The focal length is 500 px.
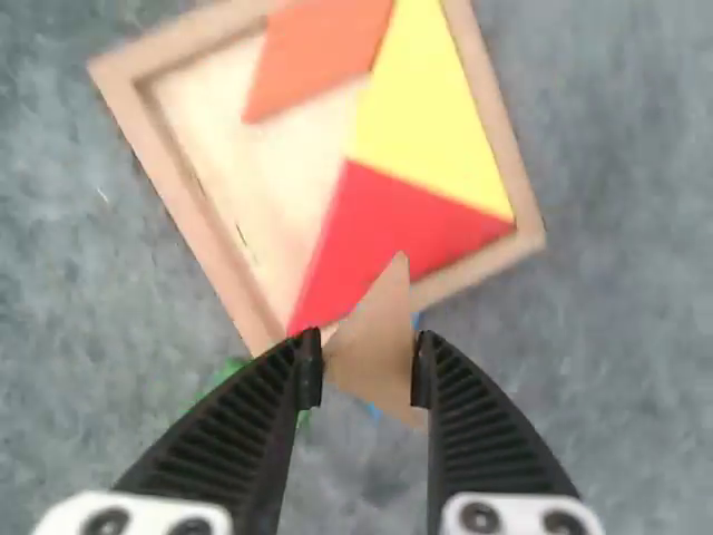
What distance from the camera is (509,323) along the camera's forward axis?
21.5cm

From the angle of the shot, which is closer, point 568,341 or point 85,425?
point 85,425

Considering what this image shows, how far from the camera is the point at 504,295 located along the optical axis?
21.2cm

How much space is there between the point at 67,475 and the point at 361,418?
116 millimetres

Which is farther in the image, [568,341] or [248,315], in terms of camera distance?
[568,341]

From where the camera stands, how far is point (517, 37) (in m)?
0.191

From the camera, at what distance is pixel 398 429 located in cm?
21.6

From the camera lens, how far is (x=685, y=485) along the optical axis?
252 mm

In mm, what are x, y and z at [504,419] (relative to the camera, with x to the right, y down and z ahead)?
(27, 29, 98)

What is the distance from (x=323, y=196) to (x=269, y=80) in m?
0.044

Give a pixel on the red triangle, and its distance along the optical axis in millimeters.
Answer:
(391, 223), 185 millimeters

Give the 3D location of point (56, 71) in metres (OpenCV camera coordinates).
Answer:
(-0.102, -0.065, 0.165)

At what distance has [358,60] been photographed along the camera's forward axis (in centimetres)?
17.2

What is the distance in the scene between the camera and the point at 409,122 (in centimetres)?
17.9

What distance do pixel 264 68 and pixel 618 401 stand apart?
209 millimetres

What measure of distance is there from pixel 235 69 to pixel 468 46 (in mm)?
82

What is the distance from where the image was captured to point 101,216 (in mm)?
177

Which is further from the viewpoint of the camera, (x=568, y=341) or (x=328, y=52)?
(x=568, y=341)
